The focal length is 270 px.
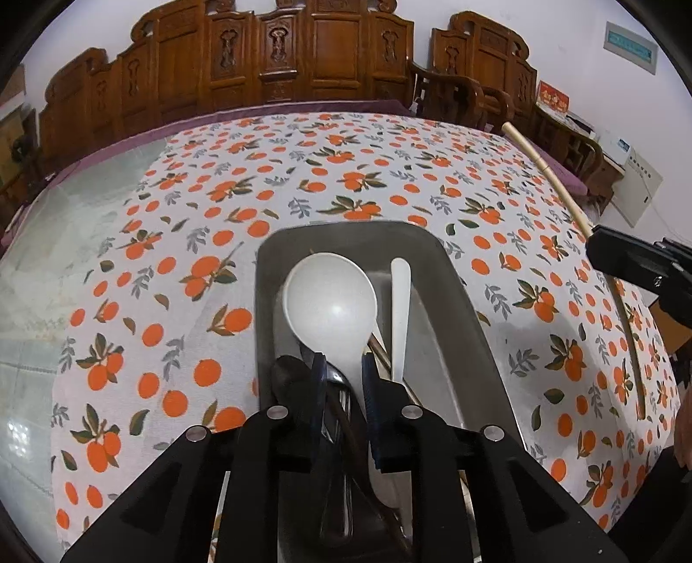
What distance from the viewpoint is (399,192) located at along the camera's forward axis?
1.014ft

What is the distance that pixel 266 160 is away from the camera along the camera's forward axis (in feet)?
1.13

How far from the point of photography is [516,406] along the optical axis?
156 mm

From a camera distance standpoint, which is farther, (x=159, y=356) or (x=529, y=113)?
(x=529, y=113)

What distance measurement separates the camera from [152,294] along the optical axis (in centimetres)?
19.3

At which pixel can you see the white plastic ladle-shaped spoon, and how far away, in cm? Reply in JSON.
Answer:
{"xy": [329, 303], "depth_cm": 15.2}

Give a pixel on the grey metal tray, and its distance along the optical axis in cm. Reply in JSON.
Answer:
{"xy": [458, 303], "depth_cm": 15.8}

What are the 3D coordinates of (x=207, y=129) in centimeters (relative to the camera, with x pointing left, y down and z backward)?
(28.8, -32.2, -44.2)

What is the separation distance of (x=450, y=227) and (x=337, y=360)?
0.20 meters

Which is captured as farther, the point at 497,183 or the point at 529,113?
the point at 529,113

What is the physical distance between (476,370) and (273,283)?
14.6 cm

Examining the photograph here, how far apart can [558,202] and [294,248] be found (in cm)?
51.4

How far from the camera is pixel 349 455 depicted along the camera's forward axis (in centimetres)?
12.6

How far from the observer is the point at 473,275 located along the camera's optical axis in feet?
0.77

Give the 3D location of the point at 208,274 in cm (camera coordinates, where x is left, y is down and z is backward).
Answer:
(11.9, -0.7, -21.1)

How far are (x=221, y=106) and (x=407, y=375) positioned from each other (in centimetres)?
124.5

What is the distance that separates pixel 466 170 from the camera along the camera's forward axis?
15.08 inches

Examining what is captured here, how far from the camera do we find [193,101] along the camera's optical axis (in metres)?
0.84

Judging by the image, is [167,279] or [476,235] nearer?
[167,279]
